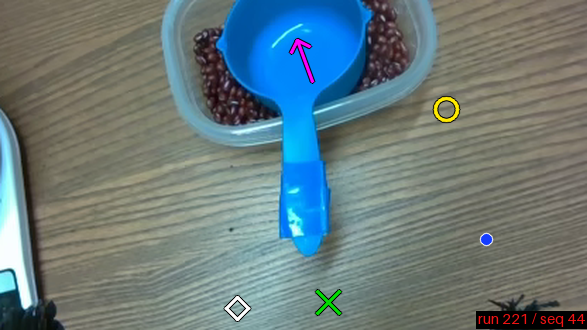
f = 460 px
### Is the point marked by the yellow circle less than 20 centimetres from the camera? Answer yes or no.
No.

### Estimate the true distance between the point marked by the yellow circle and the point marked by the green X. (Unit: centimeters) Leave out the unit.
15.8

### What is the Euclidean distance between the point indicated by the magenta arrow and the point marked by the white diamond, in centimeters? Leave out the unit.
18.9

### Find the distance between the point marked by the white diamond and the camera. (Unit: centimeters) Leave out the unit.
31.4

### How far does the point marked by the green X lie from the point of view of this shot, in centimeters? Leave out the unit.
31.0

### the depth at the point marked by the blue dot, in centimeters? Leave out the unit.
30.9

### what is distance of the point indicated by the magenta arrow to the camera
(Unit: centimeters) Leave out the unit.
31.5

